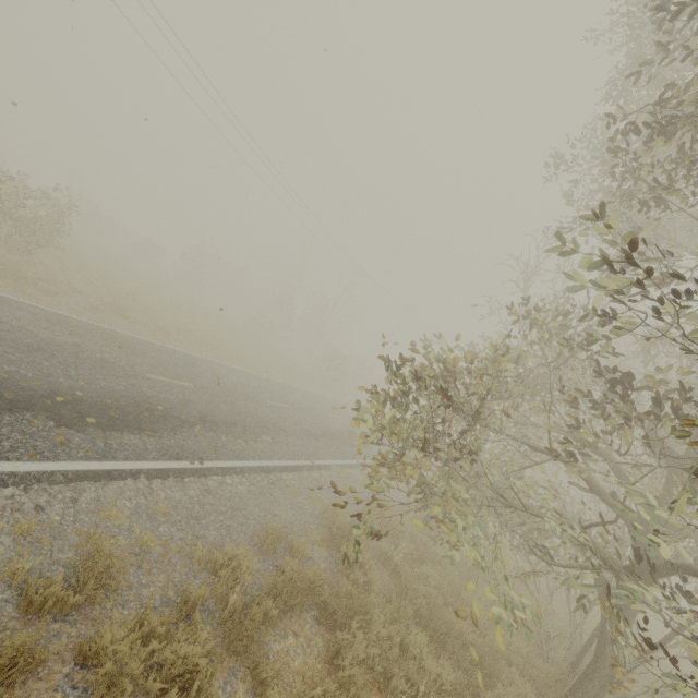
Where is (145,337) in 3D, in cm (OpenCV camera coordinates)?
(-774, -44, 1328)

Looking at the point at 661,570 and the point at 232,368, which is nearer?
the point at 661,570

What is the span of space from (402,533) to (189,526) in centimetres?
628

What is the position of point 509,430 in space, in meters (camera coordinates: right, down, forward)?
(2.96, 1.50, 6.43)

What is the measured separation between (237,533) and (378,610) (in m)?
2.63

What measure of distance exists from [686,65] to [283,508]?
1243cm

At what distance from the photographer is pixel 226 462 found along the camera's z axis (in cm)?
771

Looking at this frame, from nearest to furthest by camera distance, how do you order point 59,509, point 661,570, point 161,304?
point 59,509 → point 661,570 → point 161,304

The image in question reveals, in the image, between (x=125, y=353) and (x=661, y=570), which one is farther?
(x=125, y=353)

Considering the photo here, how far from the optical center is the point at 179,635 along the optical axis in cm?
351

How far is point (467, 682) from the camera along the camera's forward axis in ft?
18.5

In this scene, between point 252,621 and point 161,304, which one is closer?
point 252,621

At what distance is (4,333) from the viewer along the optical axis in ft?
23.6

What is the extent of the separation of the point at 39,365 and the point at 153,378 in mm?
2697

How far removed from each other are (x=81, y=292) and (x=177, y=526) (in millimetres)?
13472

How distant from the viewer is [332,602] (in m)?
5.20

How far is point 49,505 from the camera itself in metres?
4.46

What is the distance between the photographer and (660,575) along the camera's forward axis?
5.71 meters

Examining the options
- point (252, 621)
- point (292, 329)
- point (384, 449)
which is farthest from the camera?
point (292, 329)

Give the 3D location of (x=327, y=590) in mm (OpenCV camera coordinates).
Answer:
(-342, 3888, 5617)

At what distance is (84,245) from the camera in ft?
80.0
